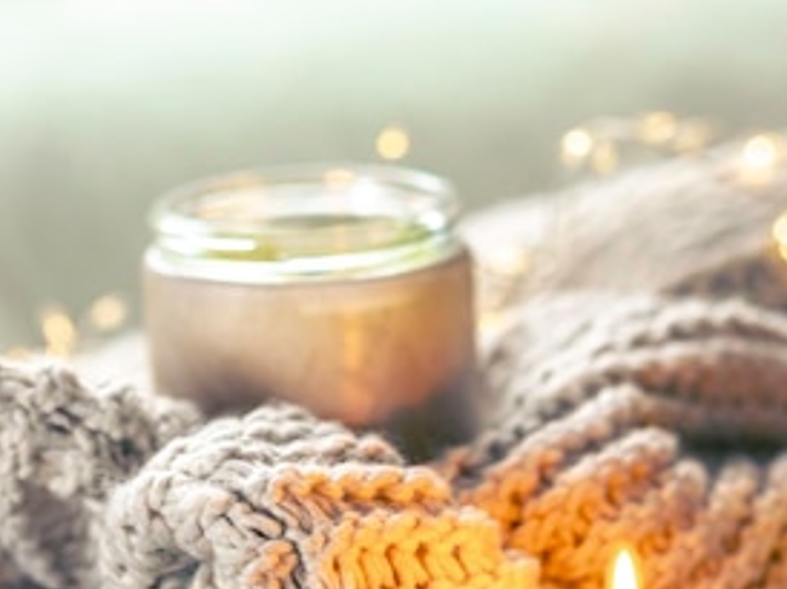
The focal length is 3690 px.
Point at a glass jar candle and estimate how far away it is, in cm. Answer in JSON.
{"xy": [317, 300], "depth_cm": 92.8}
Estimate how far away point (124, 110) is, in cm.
116.3
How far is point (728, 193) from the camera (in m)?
1.08
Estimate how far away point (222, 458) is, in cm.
88.1
